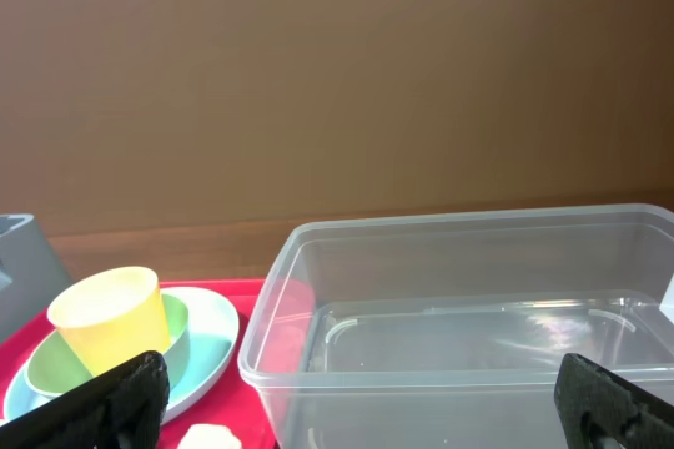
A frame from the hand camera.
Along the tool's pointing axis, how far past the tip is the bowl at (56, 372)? Estimated 0.156 m.
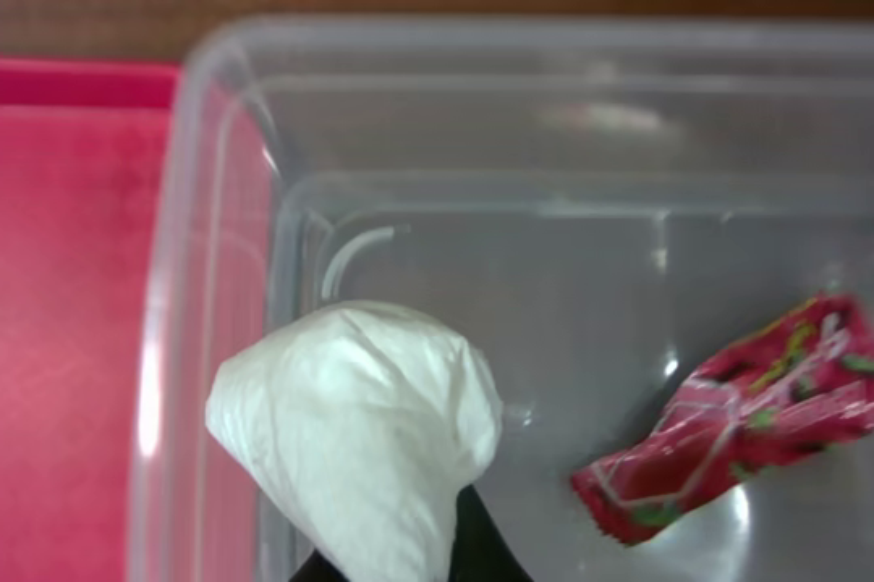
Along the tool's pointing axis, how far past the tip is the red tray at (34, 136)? Estimated 0.146 m.
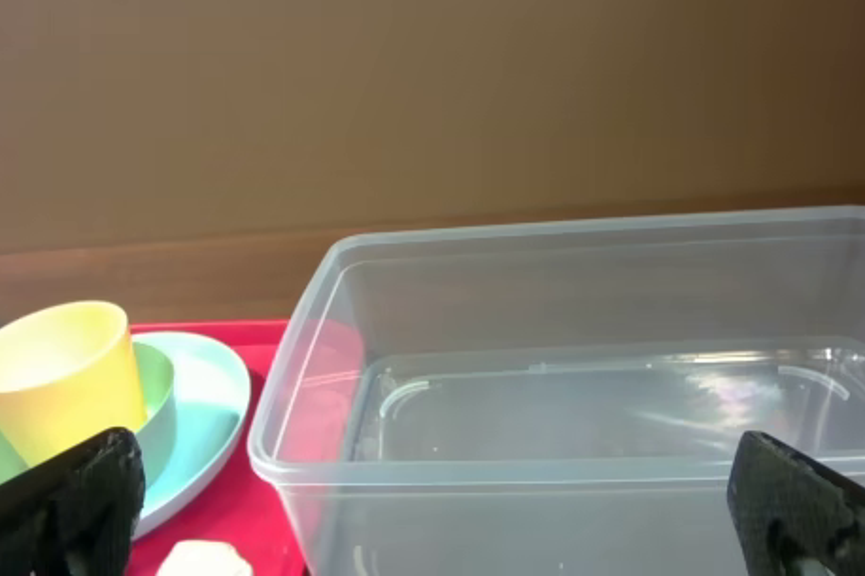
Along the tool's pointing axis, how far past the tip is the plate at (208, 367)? Estimated 0.253 m.
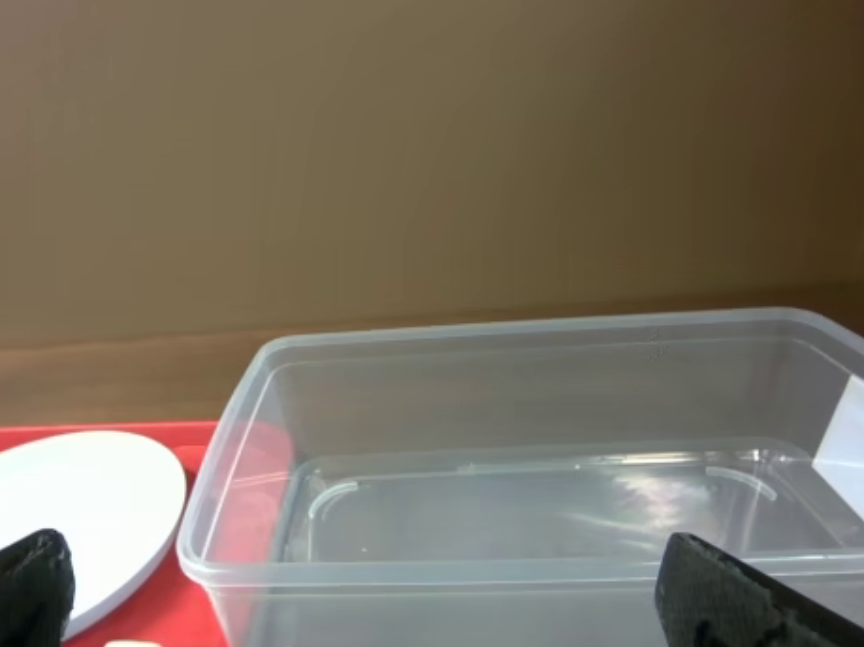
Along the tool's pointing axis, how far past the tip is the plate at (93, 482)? Estimated 0.252 m.
